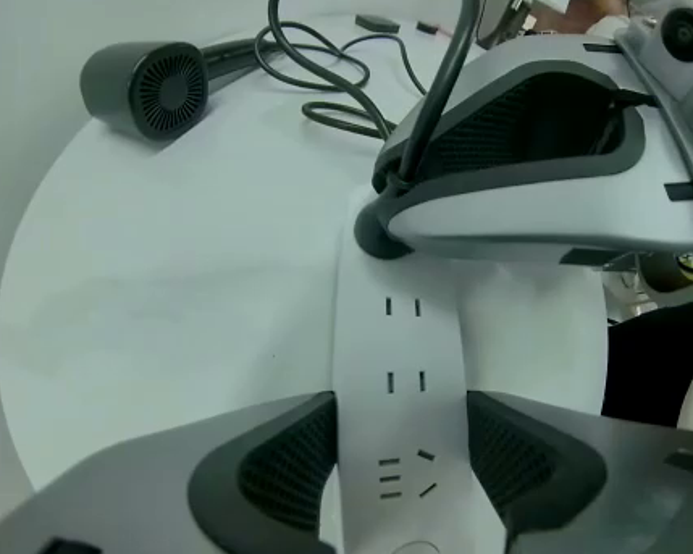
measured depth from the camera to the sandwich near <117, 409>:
Not in frame
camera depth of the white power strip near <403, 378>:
8.8 centimetres
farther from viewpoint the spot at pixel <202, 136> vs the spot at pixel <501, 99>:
The spot at pixel <202, 136>
